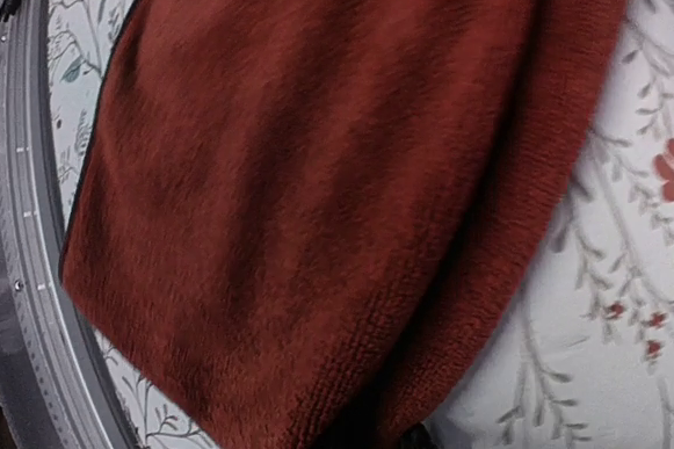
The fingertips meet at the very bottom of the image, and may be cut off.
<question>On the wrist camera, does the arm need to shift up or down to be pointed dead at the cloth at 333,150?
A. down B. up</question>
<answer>B</answer>
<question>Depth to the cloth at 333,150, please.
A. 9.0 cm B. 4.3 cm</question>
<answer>A</answer>
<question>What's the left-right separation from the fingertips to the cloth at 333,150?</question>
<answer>left: 0.9 cm</answer>
